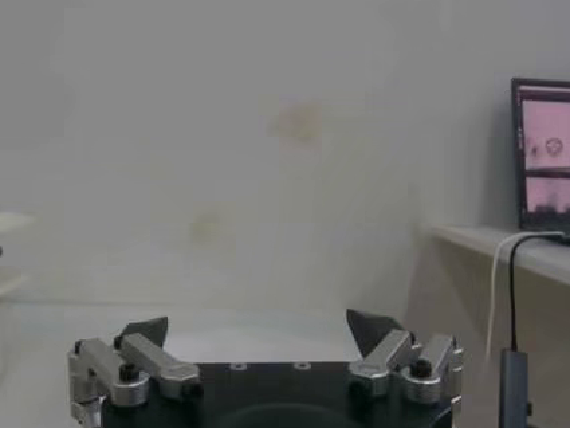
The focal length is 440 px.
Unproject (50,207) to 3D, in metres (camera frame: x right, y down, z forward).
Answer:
(-0.396, -0.012, 0.707)

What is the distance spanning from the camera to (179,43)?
71.7 cm

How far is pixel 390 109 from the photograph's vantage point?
786mm

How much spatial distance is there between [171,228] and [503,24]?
2.210ft

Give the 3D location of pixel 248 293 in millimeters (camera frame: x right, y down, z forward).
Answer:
(-66, 140, 778)

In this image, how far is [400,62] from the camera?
780 millimetres

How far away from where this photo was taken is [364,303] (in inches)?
32.21

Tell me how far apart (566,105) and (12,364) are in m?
0.917

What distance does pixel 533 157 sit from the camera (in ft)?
2.472

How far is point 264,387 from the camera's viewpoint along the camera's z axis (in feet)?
0.502

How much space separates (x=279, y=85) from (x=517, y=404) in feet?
1.829

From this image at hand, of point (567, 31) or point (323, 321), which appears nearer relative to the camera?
point (323, 321)

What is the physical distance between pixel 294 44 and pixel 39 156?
18.32 inches

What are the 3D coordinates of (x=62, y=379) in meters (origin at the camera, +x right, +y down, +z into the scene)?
(-0.257, 0.190, 0.481)

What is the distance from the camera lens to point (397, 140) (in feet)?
2.606

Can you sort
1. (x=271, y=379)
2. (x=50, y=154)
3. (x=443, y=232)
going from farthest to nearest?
(x=443, y=232) > (x=50, y=154) > (x=271, y=379)

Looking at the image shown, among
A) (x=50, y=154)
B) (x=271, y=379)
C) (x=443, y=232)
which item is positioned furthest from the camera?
(x=443, y=232)

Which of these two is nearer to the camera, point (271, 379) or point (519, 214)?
point (271, 379)

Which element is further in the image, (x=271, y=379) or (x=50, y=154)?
(x=50, y=154)

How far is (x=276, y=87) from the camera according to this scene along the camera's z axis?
2.456ft

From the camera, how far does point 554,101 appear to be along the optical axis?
776 mm

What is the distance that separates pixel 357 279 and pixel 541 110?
410mm

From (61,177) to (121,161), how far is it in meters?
0.105
